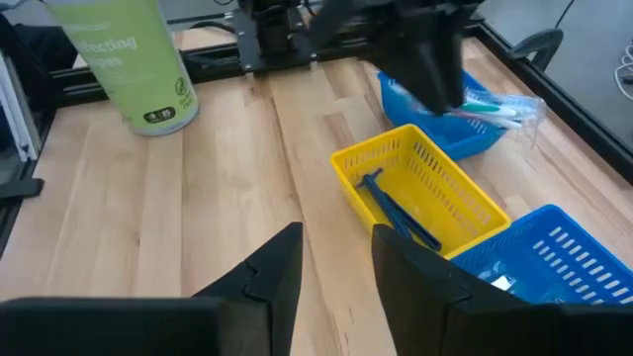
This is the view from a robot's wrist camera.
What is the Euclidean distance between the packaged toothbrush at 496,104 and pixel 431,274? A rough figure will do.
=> approx. 37 centimetres
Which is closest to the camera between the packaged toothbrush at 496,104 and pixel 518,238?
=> pixel 518,238
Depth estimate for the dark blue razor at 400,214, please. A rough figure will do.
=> approx. 35 centimetres
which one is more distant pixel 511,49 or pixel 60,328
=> pixel 511,49
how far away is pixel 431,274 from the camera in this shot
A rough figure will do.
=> approx. 7 centimetres
